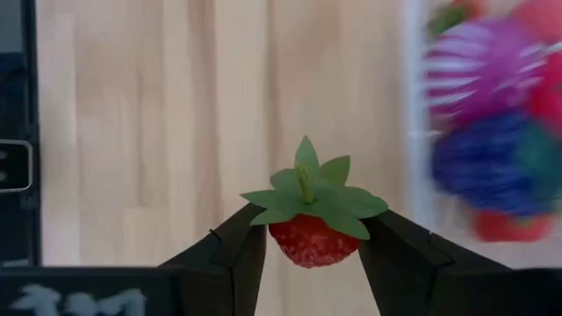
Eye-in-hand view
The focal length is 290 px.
please estimate depth for the strawberry near x=309, y=236
A rough figure will do.
8cm.
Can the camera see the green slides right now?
No.
